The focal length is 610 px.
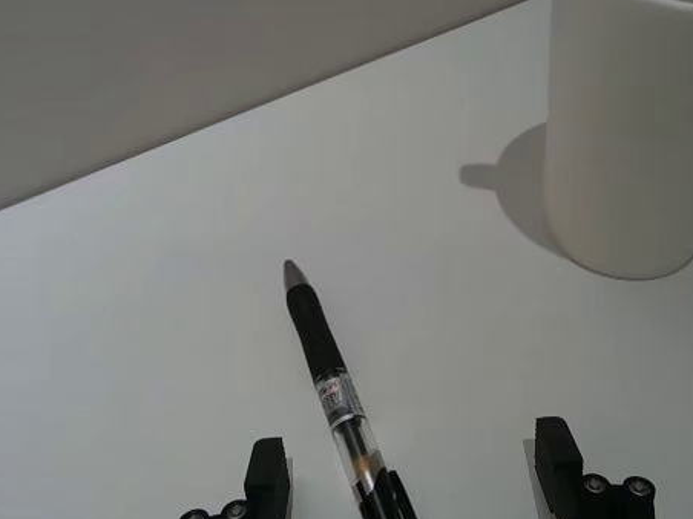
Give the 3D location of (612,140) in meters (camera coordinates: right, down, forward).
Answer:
(0.078, -0.035, 0.171)

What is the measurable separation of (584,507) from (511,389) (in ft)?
0.185

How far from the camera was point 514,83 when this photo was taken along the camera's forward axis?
303 millimetres

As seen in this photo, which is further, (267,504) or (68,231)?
(68,231)

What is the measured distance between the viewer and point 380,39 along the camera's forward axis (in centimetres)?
31.6

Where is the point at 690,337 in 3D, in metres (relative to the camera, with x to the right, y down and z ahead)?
(0.120, 0.027, 0.202)

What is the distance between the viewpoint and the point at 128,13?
0.809 ft

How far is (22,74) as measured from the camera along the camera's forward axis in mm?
242

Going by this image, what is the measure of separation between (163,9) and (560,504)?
234 mm

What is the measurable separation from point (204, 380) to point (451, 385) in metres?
0.084

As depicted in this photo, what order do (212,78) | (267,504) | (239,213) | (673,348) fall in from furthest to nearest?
1. (212,78)
2. (239,213)
3. (673,348)
4. (267,504)

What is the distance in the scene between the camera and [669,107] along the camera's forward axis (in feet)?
0.496

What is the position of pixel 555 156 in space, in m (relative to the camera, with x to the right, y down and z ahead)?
(0.072, -0.036, 0.204)

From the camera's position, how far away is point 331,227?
25.0 cm

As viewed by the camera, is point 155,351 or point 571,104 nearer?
point 571,104

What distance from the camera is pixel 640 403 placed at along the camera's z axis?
0.621 feet

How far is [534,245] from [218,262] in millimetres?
125

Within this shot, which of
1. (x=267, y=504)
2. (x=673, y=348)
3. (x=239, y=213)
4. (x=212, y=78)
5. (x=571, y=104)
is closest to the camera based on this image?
(x=267, y=504)

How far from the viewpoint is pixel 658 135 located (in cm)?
16.0

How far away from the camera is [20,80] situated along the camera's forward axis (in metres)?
0.244

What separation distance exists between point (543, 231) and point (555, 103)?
64mm

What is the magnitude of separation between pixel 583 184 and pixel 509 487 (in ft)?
0.325

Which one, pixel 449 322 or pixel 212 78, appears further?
pixel 212 78
